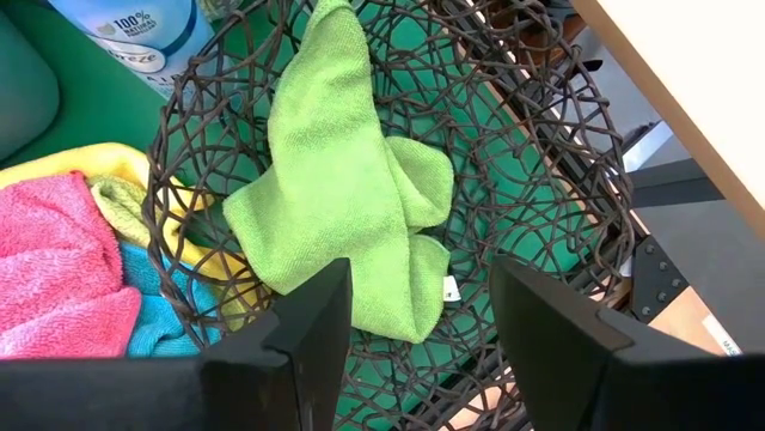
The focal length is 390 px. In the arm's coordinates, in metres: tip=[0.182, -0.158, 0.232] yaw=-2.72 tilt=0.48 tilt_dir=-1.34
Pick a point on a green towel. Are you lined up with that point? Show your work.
Green towel: pixel (353, 204)
Where the gripper would land: (376, 268)
Error right in the image ≈ -0.015 m
Error up in the image ≈ 0.042 m
Image right, in the arm's axes = (cos(yaw), sin(yaw)) = (cos(-2.72), sin(-2.72)) = (-0.912, -0.409)
Image up, in the arm's axes = (-sin(yaw), cos(yaw)) = (0.409, -0.912)
Move = error right * image right + error up * image up = -0.015 * (-0.912, -0.409) + 0.042 * (0.409, -0.912) = (0.031, -0.032) m
Target = tip + move = (0.182, -0.158) + (0.031, -0.032) = (0.213, -0.190) m
Distance to move = sqrt(0.031^2 + (-0.032)^2) = 0.045 m
Lined up (within 0.02 m)? 0.045 >= 0.02, so no
